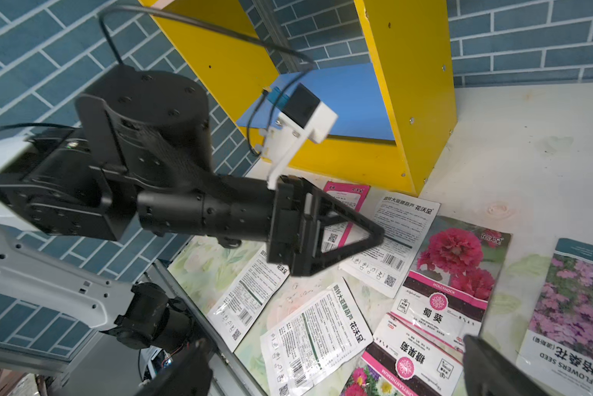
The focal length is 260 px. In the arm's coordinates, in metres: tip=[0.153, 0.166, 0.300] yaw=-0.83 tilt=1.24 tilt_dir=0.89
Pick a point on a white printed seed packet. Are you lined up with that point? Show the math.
White printed seed packet: at (323, 333)
Spot straight below the gripper: below the image
Gap right in the image ≈ -0.143 m
Gap up in the image ≈ 0.108 m
Image right, in the arm's axes = (cos(yaw), sin(yaw)) = (cos(-0.83), sin(-0.83)) = (0.675, -0.738)
Image up, in the arm's axes = (-sin(yaw), cos(yaw)) = (0.738, 0.675)
Move = gap right * image right + gap up * image up = -0.143 * (0.675, -0.738) + 0.108 * (0.738, 0.675) = (-0.017, 0.178) m
Goal = tip + move = (0.153, 0.166) + (-0.017, 0.178) = (0.136, 0.344) m
Length of the move = sqrt((-0.017)^2 + 0.178^2) = 0.179 m
Lined up (within 0.02 m)? 0.179 >= 0.02, so no
